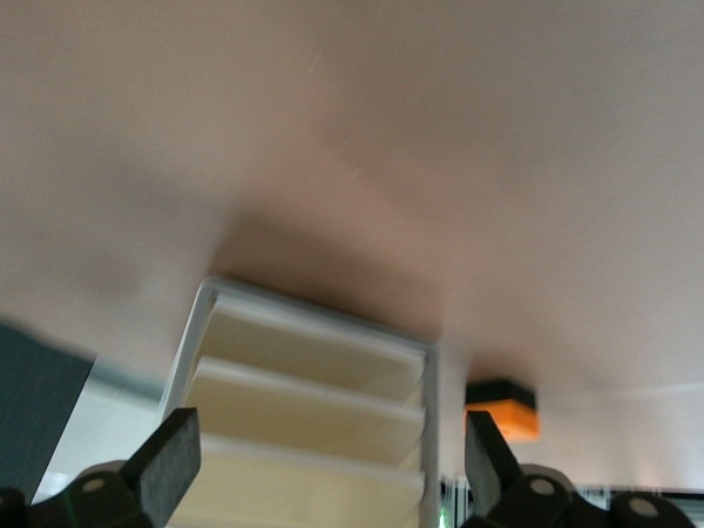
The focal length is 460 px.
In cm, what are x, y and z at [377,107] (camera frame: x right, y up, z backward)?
(1.5, 9.1, -26.2)

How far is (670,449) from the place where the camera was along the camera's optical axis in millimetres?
788

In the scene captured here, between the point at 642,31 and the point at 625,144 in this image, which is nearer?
the point at 642,31

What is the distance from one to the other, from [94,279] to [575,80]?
506mm

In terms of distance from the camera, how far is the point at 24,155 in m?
0.345

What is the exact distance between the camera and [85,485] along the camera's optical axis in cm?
10.5

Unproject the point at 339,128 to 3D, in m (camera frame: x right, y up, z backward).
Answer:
(-0.007, 0.084, -0.280)

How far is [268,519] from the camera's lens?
1.325 ft

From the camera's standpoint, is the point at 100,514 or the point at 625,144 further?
the point at 625,144

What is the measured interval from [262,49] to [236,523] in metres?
0.373

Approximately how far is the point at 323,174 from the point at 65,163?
201 millimetres

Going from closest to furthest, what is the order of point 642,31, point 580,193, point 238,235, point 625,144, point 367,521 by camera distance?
point 642,31, point 625,144, point 580,193, point 238,235, point 367,521

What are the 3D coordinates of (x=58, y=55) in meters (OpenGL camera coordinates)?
(-0.170, 0.121, -0.264)

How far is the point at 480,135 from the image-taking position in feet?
0.882

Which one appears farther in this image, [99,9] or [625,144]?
[625,144]

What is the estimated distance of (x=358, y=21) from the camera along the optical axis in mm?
221

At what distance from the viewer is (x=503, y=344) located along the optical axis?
0.511 meters

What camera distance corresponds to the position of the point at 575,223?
1.055 feet

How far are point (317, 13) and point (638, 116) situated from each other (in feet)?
0.588

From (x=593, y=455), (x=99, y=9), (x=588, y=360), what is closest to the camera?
(x=99, y=9)

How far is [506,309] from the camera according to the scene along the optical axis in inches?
17.34

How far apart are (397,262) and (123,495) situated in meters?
0.312

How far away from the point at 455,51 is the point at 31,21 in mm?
228
